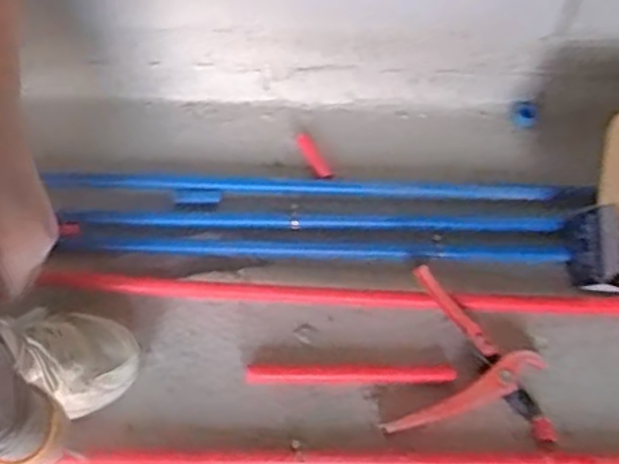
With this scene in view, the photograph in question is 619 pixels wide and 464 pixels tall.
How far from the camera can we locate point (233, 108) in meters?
1.13

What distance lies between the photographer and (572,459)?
0.92 m

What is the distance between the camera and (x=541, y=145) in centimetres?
118.7

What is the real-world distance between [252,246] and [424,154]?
348mm

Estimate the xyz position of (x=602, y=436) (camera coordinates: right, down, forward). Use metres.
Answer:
(0.325, 0.228, 0.935)

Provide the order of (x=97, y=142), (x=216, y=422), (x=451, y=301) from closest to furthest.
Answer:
(x=216, y=422), (x=451, y=301), (x=97, y=142)

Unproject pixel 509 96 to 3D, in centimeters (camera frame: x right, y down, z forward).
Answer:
(28.6, -19.9, 115.1)

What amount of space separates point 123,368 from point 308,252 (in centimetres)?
27.6

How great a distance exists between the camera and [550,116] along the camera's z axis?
1185 millimetres

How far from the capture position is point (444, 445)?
2.931ft

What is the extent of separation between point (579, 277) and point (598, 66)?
31.8 cm

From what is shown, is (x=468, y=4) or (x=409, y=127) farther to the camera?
(x=409, y=127)

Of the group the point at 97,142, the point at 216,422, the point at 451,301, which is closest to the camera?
the point at 216,422

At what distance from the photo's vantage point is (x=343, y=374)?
3.025 ft

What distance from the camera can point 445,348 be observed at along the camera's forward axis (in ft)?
3.10

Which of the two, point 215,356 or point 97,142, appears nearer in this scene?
point 215,356

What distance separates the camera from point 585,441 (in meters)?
0.93

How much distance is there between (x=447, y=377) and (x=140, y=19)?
565 millimetres

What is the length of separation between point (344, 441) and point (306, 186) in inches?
13.52

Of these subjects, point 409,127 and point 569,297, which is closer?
point 569,297

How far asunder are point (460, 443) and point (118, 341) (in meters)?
0.40

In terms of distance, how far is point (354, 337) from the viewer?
3.094 ft

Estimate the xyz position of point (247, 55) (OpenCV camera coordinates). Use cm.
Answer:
(-8.5, -24.0, 103.2)
